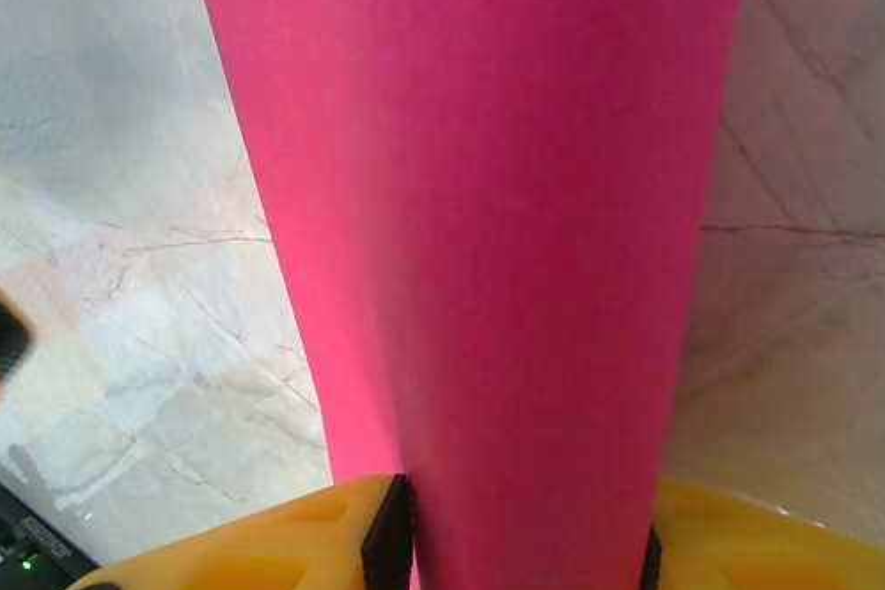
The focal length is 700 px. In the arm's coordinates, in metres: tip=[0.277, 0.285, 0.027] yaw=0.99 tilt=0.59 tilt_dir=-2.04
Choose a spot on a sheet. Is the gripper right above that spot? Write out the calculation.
Sheet: pixel (488, 139)
Spot straight below the gripper: (508, 509)
Gap right in the image ≈ 0.000 m
Gap up in the image ≈ 0.054 m
Image right, in the arm's axes = (cos(yaw), sin(yaw)) = (cos(0.99), sin(0.99)) = (0.549, 0.836)
Image up, in the arm's axes = (-sin(yaw), cos(yaw)) = (-0.836, 0.549)
Move = gap right × image right + gap up × image up = 0.000 × (0.549, 0.836) + 0.054 × (-0.836, 0.549) = (-0.045, 0.030) m
Goal = tip + move = (0.277, 0.285) + (-0.045, 0.030) = (0.232, 0.315) m
Length of the move = √((-0.045)² + 0.030²) = 0.054 m
Lined up (within 0.02 m)? 0.054 ≥ 0.02, so no
